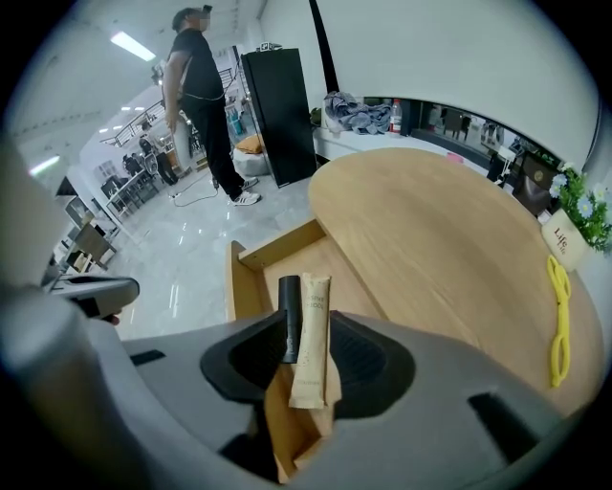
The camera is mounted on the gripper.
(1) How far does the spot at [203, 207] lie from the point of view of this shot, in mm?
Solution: About 1322 mm
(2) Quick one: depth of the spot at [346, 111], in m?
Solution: About 0.759 m
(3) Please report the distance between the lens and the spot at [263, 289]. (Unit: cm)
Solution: About 28.4 cm
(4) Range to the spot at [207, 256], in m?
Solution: About 0.840 m
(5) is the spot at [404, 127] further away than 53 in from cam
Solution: Nope
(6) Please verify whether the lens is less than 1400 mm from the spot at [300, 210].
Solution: Yep
